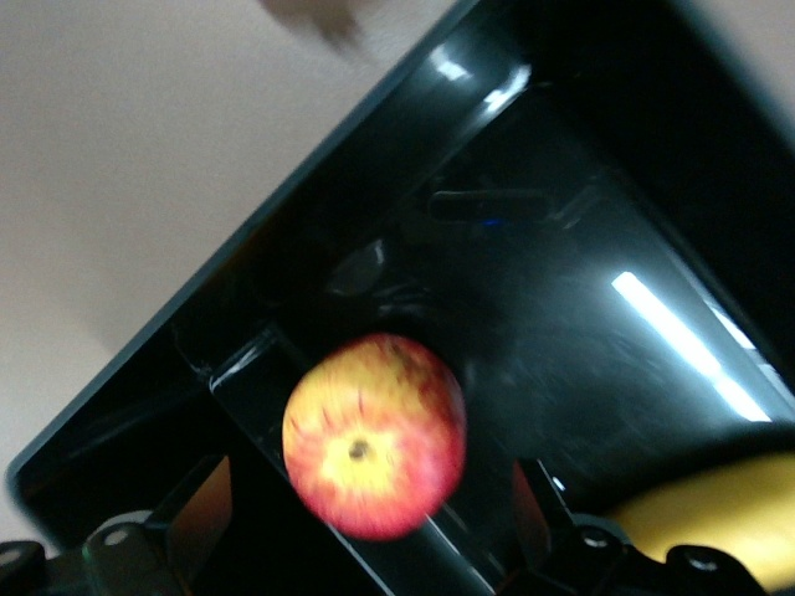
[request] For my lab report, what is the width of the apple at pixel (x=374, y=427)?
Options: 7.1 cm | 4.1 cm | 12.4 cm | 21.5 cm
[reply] 7.1 cm
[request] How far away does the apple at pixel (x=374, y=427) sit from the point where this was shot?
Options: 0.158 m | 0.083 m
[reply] 0.158 m
